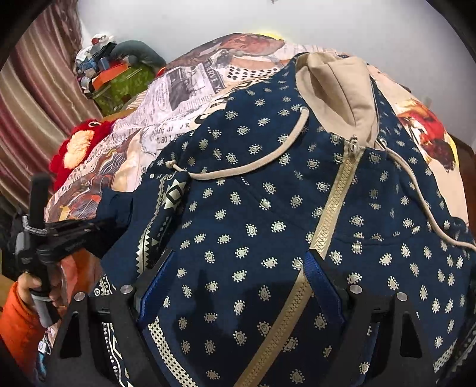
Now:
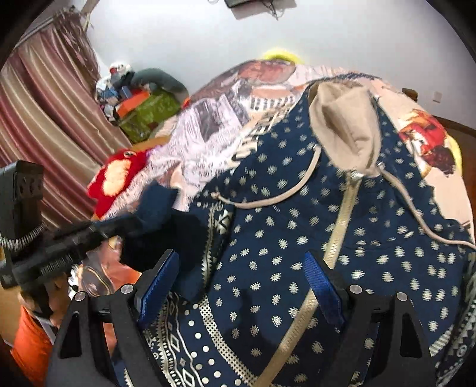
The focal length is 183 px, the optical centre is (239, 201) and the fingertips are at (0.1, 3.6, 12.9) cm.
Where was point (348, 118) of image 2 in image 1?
[345, 82]
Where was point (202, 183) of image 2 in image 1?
[159, 151]
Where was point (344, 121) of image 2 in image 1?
[340, 85]
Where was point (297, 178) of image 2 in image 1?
[276, 143]
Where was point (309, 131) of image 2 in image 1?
[295, 93]
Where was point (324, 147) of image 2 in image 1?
[313, 111]
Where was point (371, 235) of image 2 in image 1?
[370, 226]
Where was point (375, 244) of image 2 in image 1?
[376, 239]
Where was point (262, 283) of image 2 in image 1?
[220, 283]
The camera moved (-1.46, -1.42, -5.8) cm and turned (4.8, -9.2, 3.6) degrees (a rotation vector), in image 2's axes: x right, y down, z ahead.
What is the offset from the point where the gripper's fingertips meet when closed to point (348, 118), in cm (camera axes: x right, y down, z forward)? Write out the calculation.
Match in image 1: (345, 82)
Lens distortion: too large to triangulate
Depth ≈ 18.9 cm
Right of the camera ≈ 14.1 cm
Down from the camera ≈ -10.7 cm
From the fingertips = (right, down, depth) - fingertips = (14.1, -10.7, 18.9) - (0.1, 3.6, 12.9) = (14.0, -14.3, 6.0) cm
If I closed now, would that point be between the fingertips? no
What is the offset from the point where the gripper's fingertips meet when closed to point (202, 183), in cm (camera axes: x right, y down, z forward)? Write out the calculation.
Match in image 1: (159, 151)
Lens distortion: too large to triangulate
Depth ≈ 32.7 cm
Right of the camera ≈ -6.8 cm
Down from the camera ≈ -3.1 cm
From the fingertips = (right, down, depth) - fingertips = (-6.8, -3.1, 32.7) - (0.1, 3.6, 12.9) = (-6.9, -6.7, 19.8) cm
If I closed now, would that point be between the fingertips? no
